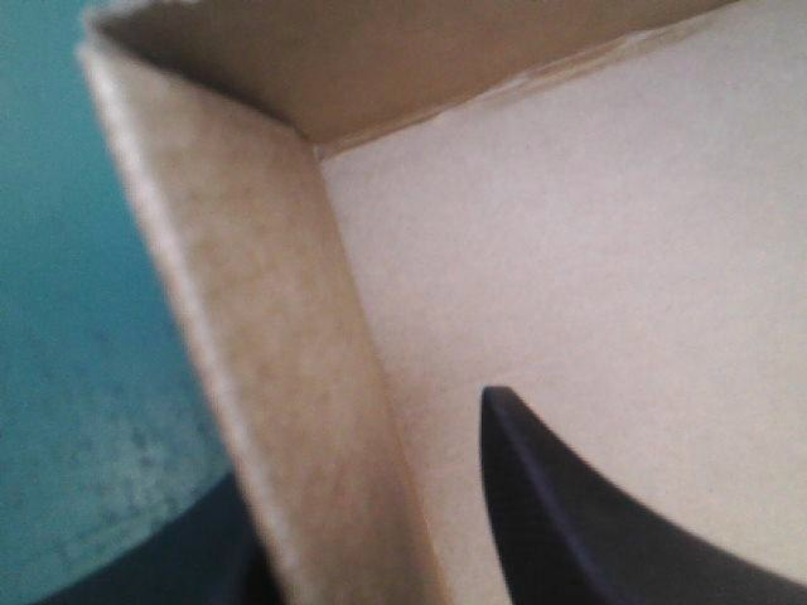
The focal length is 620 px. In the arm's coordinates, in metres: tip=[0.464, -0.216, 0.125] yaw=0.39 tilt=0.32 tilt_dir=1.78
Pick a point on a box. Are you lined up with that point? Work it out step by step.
Box: at (405, 204)
Where the gripper would land: (395, 381)
Offset right in the picture ~ 0.004 m
Offset up in the picture ~ 0.047 m
Picture right, in the arm's axes = (cos(yaw), sin(yaw)) = (cos(0.39), sin(0.39)) = (0.925, 0.380)
Picture up, in the arm's axes = (-sin(yaw), cos(yaw)) = (-0.380, 0.925)
Move = offset right * picture right + offset up * picture up = 0.004 * (0.925, 0.380) + 0.047 * (-0.380, 0.925) = (-0.014, 0.045) m
Target = tip + move = (0.464, -0.216) + (-0.014, 0.045) = (0.450, -0.171) m
Distance to move = sqrt((-0.014)**2 + 0.045**2) = 0.047 m
Lined up (within 0.02 m)? 0.047 >= 0.02, so no
